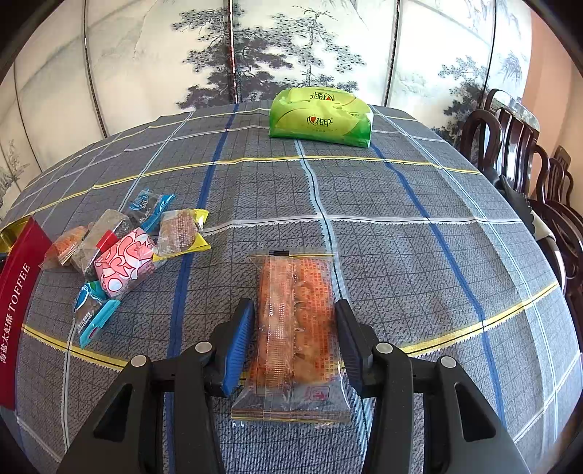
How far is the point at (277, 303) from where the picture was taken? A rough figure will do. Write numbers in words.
one hundred nine millimetres
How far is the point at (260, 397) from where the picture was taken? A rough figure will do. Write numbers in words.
ninety millimetres
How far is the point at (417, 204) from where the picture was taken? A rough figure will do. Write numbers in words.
one hundred ninety-seven millimetres
